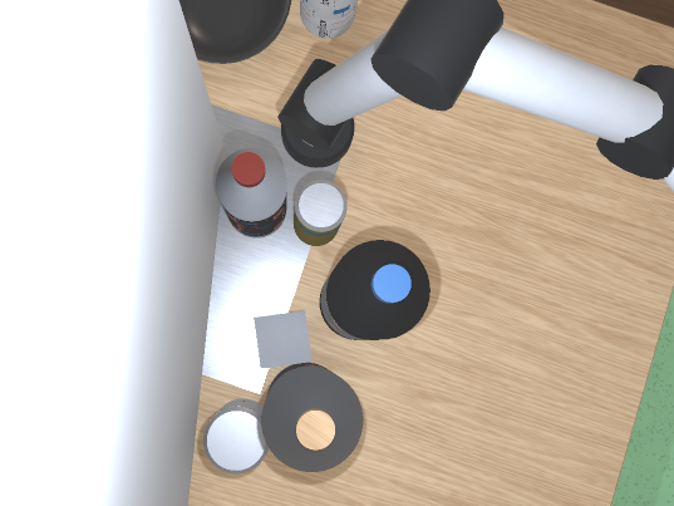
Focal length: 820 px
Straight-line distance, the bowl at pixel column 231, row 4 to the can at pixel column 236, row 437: 0.507 metres.
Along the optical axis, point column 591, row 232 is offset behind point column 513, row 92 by 0.395 metres.
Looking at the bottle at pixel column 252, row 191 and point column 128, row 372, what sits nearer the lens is point column 128, row 372.
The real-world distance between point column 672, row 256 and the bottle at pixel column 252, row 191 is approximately 0.528 metres.
